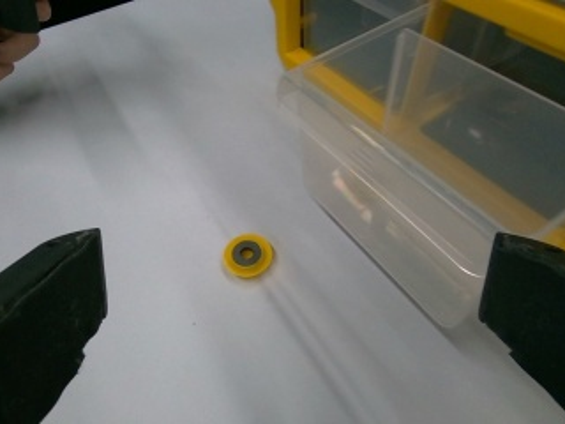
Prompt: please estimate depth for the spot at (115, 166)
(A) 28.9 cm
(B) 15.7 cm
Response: A

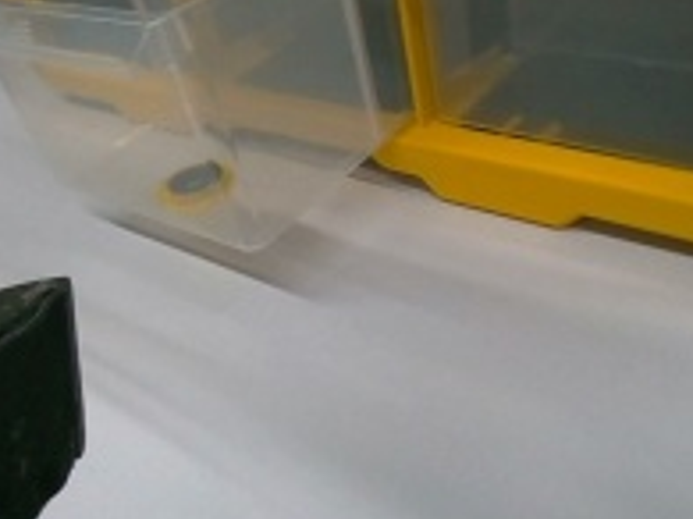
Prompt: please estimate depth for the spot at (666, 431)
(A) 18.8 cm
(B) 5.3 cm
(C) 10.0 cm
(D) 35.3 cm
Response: A

